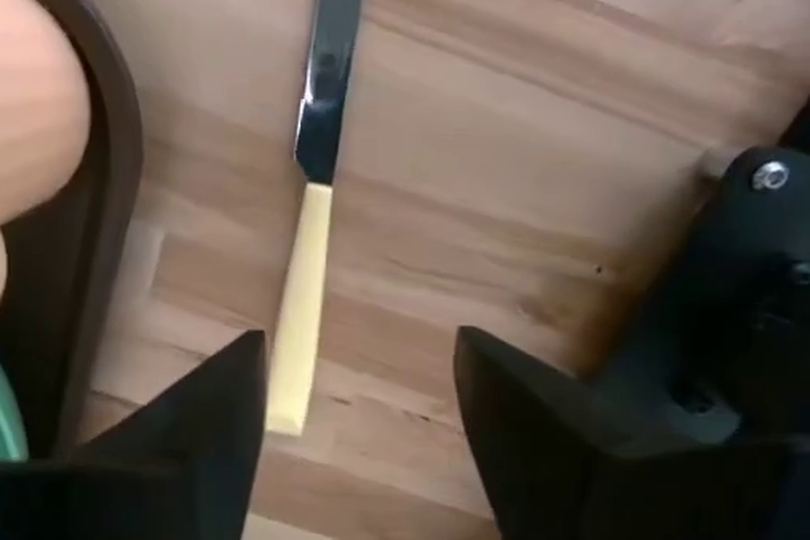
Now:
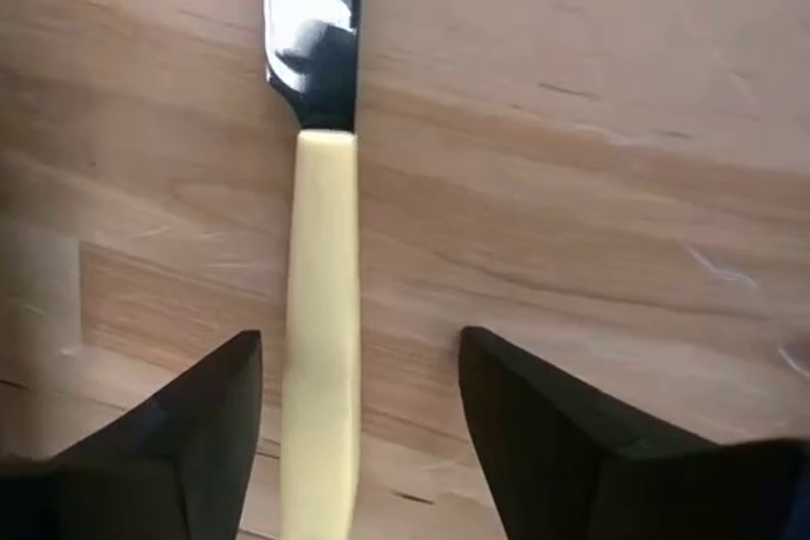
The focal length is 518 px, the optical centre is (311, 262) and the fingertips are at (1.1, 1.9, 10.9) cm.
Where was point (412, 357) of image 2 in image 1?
[349, 307]
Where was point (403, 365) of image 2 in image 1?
[345, 312]
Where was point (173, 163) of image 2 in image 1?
[232, 193]
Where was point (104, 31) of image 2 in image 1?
[205, 122]
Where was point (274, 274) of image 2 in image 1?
[277, 256]
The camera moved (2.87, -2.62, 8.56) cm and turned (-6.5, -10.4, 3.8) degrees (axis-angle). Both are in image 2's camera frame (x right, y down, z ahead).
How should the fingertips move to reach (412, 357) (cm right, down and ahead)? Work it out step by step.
Same point in image 1: (349, 307)
Lens distortion: small
Without the rotation = (349, 307) rotated by (6.5, 10.4, -3.8) degrees = (447, 243)
Parallax in y = 243 − 357 = -114 px
Pixels from centre = 243 − 262 = -19 px
Depth = (focal length × move down − pixels from centre × move ahead) ÷ parallax = (518 × (-2.62) − (-19) × 8.56) ÷ (-114) = (-1357.16 − (-162.64)) ÷ (-114) = -1194.52 ÷ (-114) = 10.5 cm
Right of the camera = (x − centre x) × depth ÷ focal length = (412 − 311) × 10.5 ÷ 518 = 2.0 cm
Down from the camera = (y − centre y) × depth ÷ focal length = (357 − 262) × 10.5 ÷ 518 = 1.9 cm
From the fingertips = (right, down, depth) − fingertips = (2.0, 1.9, 10.5) − (1.1, 1.9, 10.9) = (0.9, 0.0, -0.4) cm
Would closing now pinch that exact spot? yes
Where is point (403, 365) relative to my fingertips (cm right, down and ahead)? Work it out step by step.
Same point in image 1: (345, 312)
Lens distortion: small
Without the rotation = (345, 312) rotated by (6.5, 10.4, -3.8) degrees = (443, 248)
Parallax in y = 248 − 365 = -117 px
Pixels from centre = 248 − 262 = -14 px
Depth = (focal length × move down − pixels from centre × move ahead) ÷ parallax = (518 × (-2.62) − (-14) × 8.56) ÷ (-117) = (-1357.16 − (-119.84)) ÷ (-117) = -1237.32 ÷ (-117) = 10.6 cm
Right of the camera = (x − centre x) × depth ÷ focal length = (403 − 311) × 10.6 ÷ 518 = 1.9 cm
Down from the camera = (y − centre y) × depth ÷ focal length = (365 − 262) × 10.6 ÷ 518 = 2.1 cm
From the fingertips = (right, down, depth) − fingertips = (1.9, 2.1, 10.6) − (1.1, 1.9, 10.9) = (0.8, 0.2, -0.3) cm
Would closing now pinch that exact spot? yes
